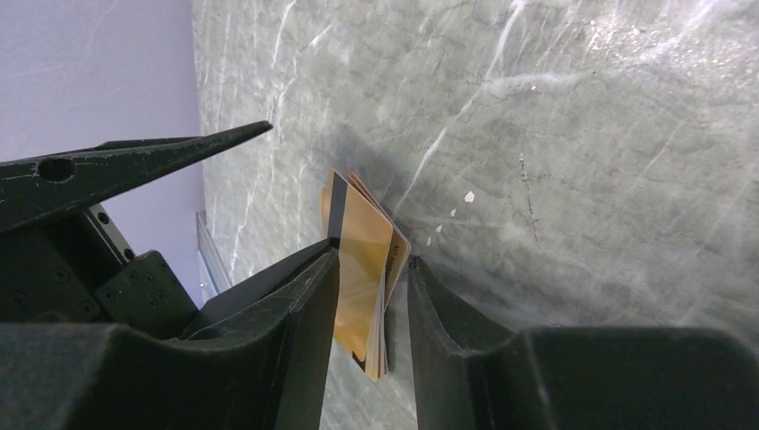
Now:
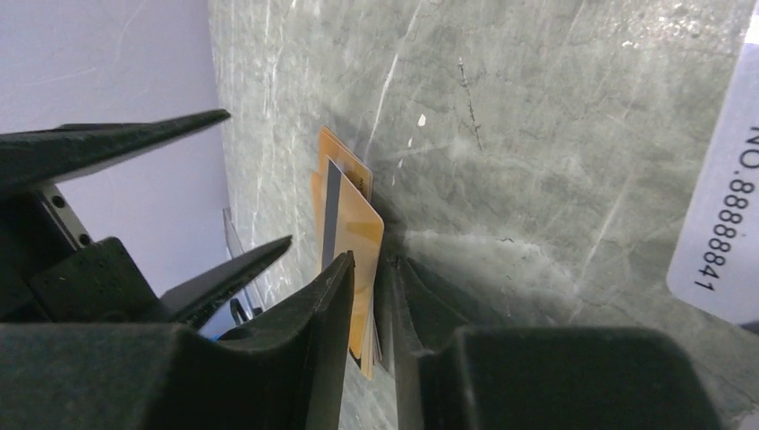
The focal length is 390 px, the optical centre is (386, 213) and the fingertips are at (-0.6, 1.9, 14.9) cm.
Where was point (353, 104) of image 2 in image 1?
[385, 158]
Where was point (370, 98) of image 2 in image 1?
[408, 159]
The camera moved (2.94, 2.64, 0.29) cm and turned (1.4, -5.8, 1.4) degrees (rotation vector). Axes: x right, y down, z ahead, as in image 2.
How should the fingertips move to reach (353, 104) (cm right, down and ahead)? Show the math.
In image 1: (385, 158)
Lens distortion: small
Corrected for the turn = (385, 158) rotated by (-1.4, 5.8, -1.4) degrees = (423, 167)
Shift in x = 423 − 353 = 70 px
Pixels from centre = 423 − 386 = 37 px
Depth = (focal length × move right − pixels from centre × move ahead) ÷ shift = (390 × 2.94 − 37 × 0.29) ÷ 70 = (1146.6 − 10.73) ÷ 70 = 1135.87 ÷ 70 = 16.2 cm
Right of the camera = (x − centre x) × depth ÷ focal length = (353 − 386) × 16.2 ÷ 390 = -1.4 cm
Down from the camera = (y − centre y) × depth ÷ focal length = (104 − 213) × 16.2 ÷ 390 = -4.5 cm
From the fingertips = (right, down, depth) − fingertips = (-1.4, -4.5, 16.2) − (-0.6, 1.9, 14.9) = (-0.8, -6.4, 1.3) cm
Between the fingers? no
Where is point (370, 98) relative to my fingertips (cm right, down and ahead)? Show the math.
In image 1: (408, 159)
Lens distortion: small
Corrected for the turn = (408, 159) rotated by (-1.4, 5.8, -1.4) degrees = (447, 167)
Shift in x = 447 − 370 = 77 px
Pixels from centre = 447 − 386 = 61 px
Depth = (focal length × move right − pixels from centre × move ahead) ÷ shift = (390 × 2.94 − 61 × 0.29) ÷ 77 = (1146.6 − 17.69) ÷ 77 = 1128.91 ÷ 77 = 14.7 cm
Right of the camera = (x − centre x) × depth ÷ focal length = (370 − 386) × 14.7 ÷ 390 = -0.6 cm
Down from the camera = (y − centre y) × depth ÷ focal length = (98 − 213) × 14.7 ÷ 390 = -4.3 cm
From the fingertips = (right, down, depth) − fingertips = (-0.6, -4.3, 14.7) − (-0.6, 1.9, 14.9) = (0.0, -6.2, -0.2) cm
Between the fingers? no
